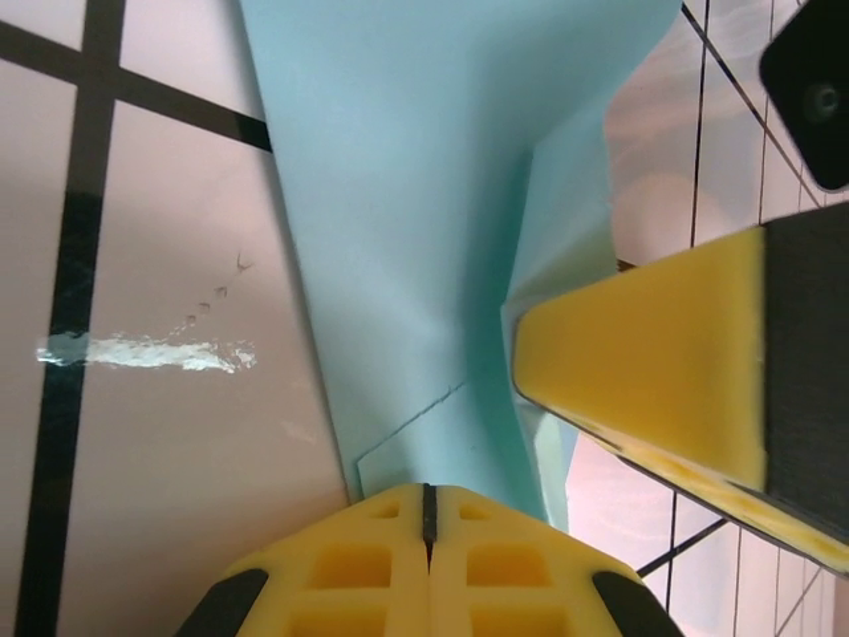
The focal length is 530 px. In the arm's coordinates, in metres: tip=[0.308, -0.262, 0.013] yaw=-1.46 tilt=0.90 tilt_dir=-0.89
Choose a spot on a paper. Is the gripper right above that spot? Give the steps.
Paper: pixel (434, 125)
Spot straight below the gripper: (405, 503)
Error right in the picture ≈ 0.006 m
Error up in the picture ≈ 0.072 m
Picture right, in the arm's axes = (cos(yaw), sin(yaw)) = (cos(-1.46), sin(-1.46)) = (0.111, -0.994)
Picture up, in the arm's axes = (-sin(yaw), cos(yaw)) = (0.994, 0.111)
Move = error right × picture right + error up × picture up = 0.006 × (0.111, -0.994) + 0.072 × (0.994, 0.111) = (0.072, 0.002) m
New position = tip + move = (0.308, -0.262) + (0.072, 0.002) = (0.380, -0.260) m
Distance to move = √(0.072² + 0.002²) = 0.072 m
Lined up (within 0.02 m)? 0.072 ≥ 0.02, so no
